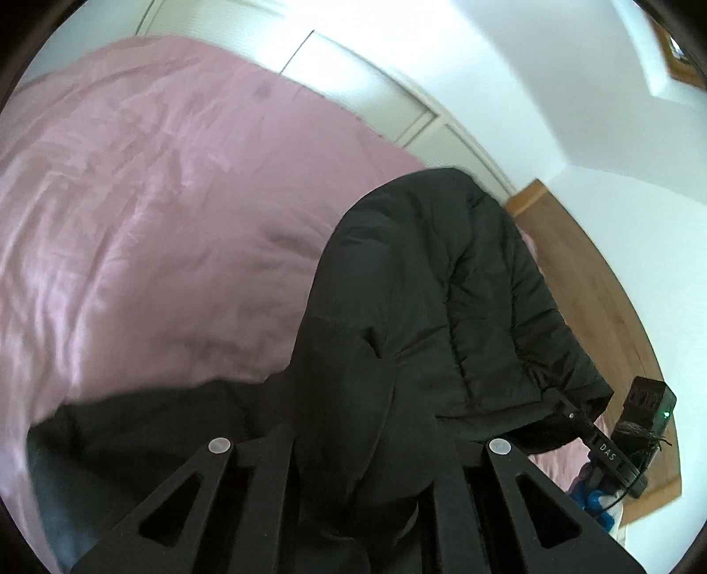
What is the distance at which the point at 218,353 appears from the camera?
0.219 m

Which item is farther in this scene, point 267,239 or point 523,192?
point 523,192

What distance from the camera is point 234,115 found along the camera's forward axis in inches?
16.60

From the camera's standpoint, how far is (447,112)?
100.3 cm

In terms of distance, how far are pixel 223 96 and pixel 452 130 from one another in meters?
1.072

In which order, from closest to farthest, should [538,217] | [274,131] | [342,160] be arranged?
1. [274,131]
2. [342,160]
3. [538,217]

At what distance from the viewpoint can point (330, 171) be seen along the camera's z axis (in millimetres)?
529

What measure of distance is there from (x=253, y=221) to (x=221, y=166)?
12.0cm

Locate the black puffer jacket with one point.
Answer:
(420, 309)

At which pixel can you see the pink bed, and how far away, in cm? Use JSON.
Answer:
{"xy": [155, 199], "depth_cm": 23.9}

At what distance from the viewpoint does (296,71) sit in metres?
0.828

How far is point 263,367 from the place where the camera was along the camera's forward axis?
0.238 meters

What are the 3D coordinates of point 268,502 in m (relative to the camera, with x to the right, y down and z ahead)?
(-0.021, 0.048, 0.049)

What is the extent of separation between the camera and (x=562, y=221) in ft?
3.686

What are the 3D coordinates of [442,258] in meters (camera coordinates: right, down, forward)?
(0.077, -0.039, 0.238)

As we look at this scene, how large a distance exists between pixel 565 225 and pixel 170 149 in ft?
5.306

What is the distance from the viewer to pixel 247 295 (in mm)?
268

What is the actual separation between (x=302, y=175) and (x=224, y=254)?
10.00 inches

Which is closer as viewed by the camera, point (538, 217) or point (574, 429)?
point (574, 429)
